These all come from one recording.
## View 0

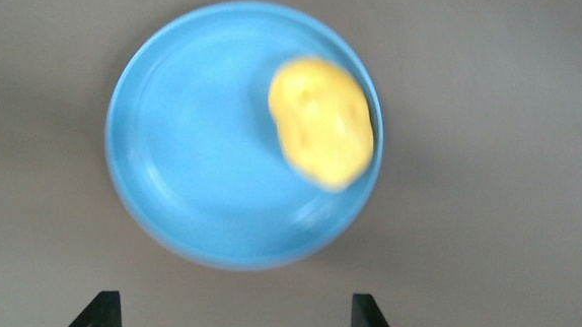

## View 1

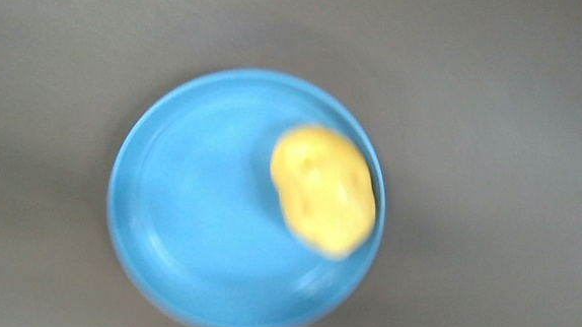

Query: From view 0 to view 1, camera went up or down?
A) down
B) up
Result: B
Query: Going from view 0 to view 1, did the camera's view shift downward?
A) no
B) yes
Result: A
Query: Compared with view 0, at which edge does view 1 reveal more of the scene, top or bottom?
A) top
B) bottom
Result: A
